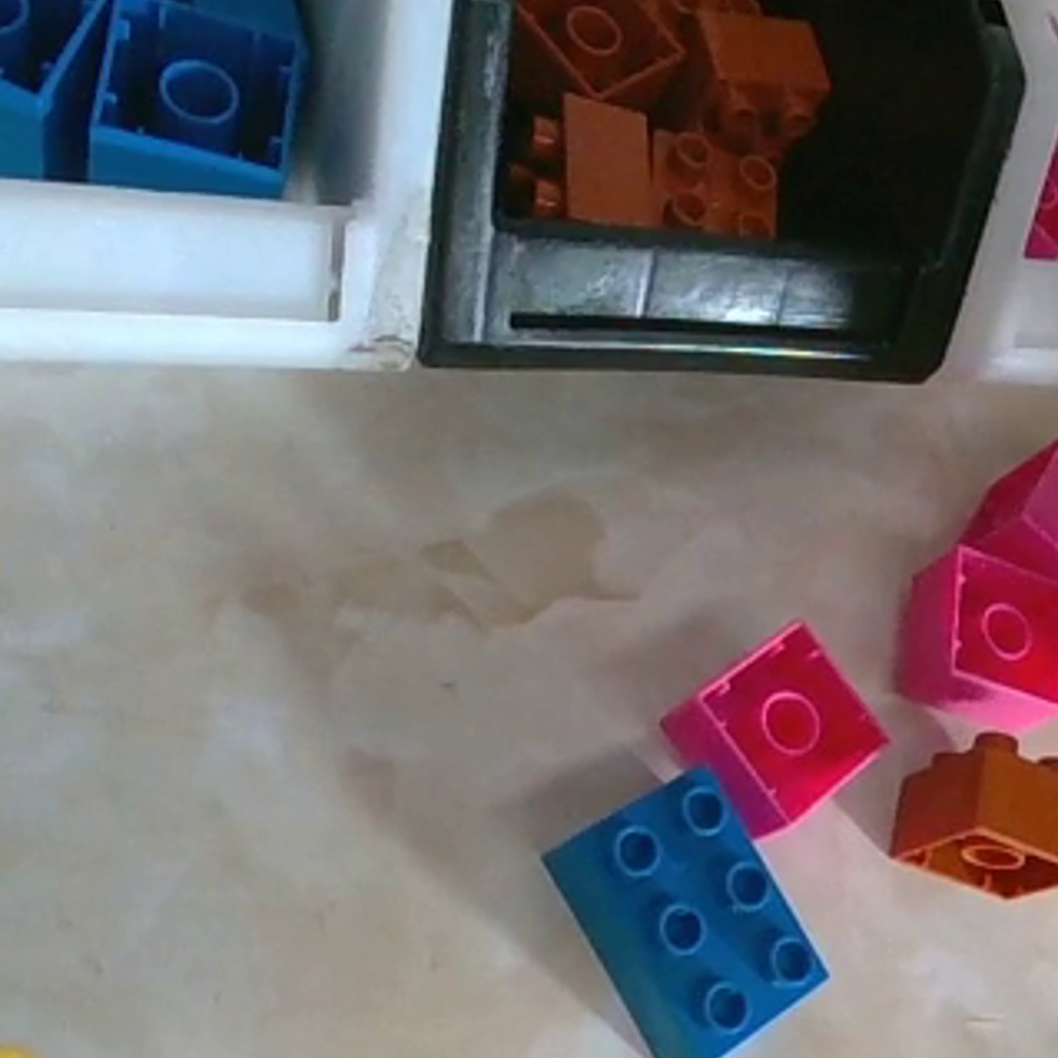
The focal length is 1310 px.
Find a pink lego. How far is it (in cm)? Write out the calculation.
Location: (781, 727)
Edges: (717, 778), (845, 683)
Apparent span = sqrt((845 - 717)**2 + (778 - 683)**2) = 159 px
Physical span ~ 3.3 cm
Distance = focal length * physical span / apparent span = 1310 * 3.3 / 159 = 27.2 cm
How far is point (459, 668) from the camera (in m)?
0.257
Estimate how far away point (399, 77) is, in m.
0.215
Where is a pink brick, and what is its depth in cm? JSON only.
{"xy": [1046, 519], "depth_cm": 29.4}
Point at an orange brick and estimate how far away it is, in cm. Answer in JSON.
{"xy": [1003, 820], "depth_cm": 26.1}
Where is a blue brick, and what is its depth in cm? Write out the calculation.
Location: (694, 933)
Edges: (623, 809), (751, 1033)
Apparent span = sqrt((751 - 623)**2 + (1033 - 809)**2) = 258 px
Physical span ~ 4.6 cm
Distance = focal length * physical span / apparent span = 1310 * 4.6 / 258 = 23.4 cm
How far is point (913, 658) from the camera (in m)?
0.297
